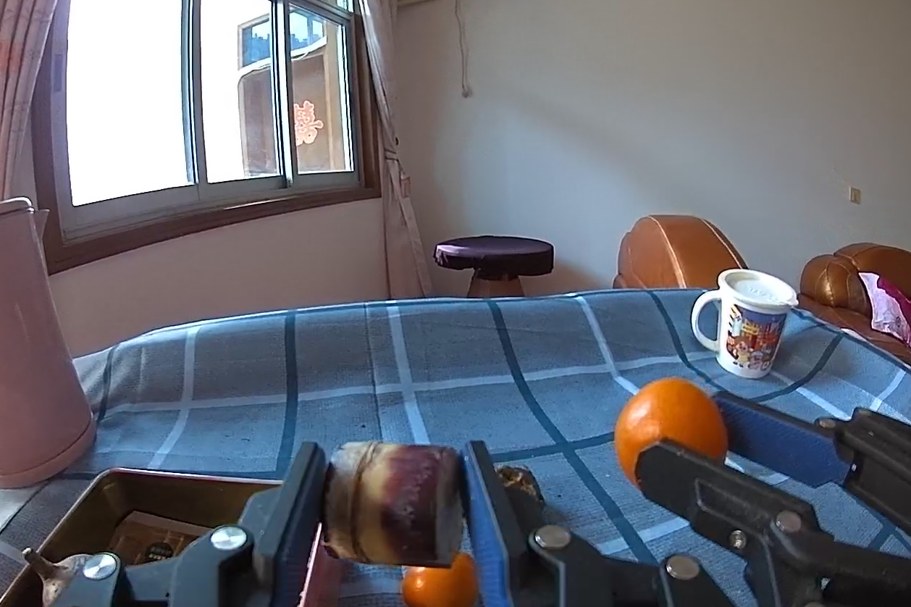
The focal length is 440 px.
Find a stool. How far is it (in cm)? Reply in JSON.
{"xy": [495, 260], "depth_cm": 201.1}
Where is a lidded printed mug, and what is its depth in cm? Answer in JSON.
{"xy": [749, 321], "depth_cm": 34.4}
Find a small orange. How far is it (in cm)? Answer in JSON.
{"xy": [441, 589], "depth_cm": 17.1}
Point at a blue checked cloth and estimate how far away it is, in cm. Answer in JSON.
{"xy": [405, 369], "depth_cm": 40.8}
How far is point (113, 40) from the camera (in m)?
0.913
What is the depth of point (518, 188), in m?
2.372
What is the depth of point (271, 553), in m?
0.074
